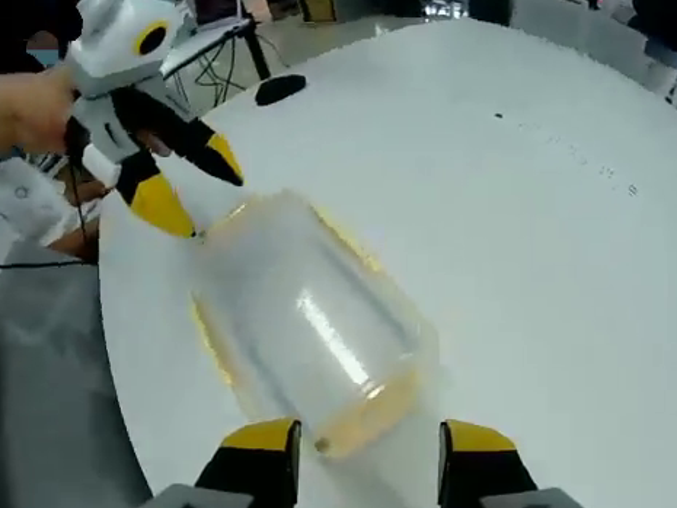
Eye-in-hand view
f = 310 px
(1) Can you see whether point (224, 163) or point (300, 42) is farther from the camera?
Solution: point (300, 42)
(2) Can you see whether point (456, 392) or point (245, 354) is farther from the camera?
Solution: point (245, 354)
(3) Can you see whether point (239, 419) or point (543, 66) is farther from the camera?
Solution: point (543, 66)
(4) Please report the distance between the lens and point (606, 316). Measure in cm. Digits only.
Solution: 18
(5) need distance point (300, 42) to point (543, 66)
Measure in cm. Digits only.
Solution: 391
